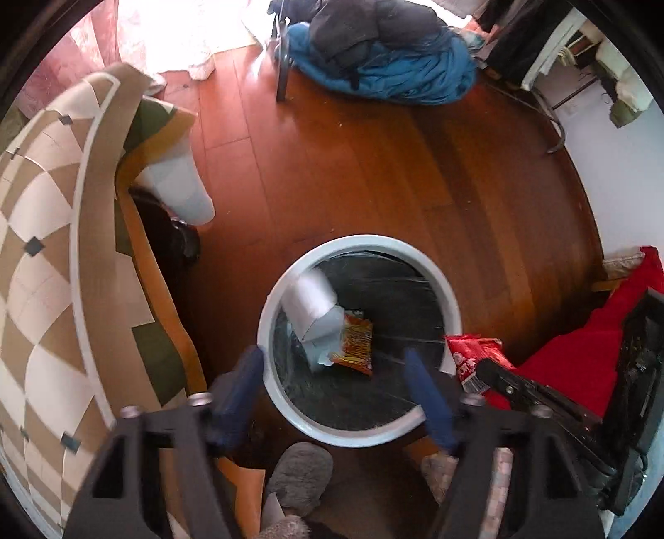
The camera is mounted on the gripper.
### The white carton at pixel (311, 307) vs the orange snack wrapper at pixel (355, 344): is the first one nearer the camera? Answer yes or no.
Yes

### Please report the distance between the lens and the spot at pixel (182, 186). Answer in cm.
Approximately 35.3 cm

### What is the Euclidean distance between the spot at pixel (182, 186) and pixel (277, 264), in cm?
Approximately 25.0 cm

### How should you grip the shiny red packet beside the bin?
Gently pinch its edge.

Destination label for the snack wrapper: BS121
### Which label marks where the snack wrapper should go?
The snack wrapper should go to BS121.

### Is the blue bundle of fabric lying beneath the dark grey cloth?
It is beneath the dark cloth, but it looks like it's resting on a piece of furniture with metal legs.

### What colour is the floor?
The floor is reddish brown.

